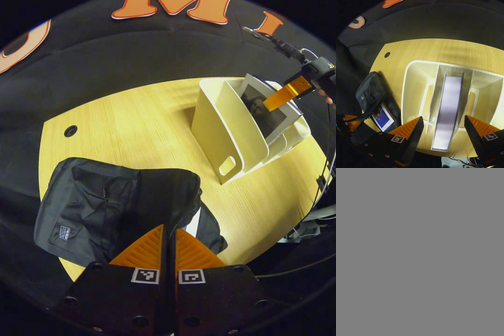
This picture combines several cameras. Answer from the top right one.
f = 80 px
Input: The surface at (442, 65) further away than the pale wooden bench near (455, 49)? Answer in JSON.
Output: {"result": false}
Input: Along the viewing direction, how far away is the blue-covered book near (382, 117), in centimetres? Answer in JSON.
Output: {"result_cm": 37.1}
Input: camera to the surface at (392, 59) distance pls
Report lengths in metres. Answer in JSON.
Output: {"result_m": 0.516}
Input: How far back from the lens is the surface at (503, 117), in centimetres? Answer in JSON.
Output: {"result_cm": 10.6}
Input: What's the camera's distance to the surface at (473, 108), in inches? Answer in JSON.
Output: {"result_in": 10.1}
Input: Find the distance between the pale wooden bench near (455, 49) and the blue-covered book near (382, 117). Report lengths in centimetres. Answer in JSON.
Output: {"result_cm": 54.8}
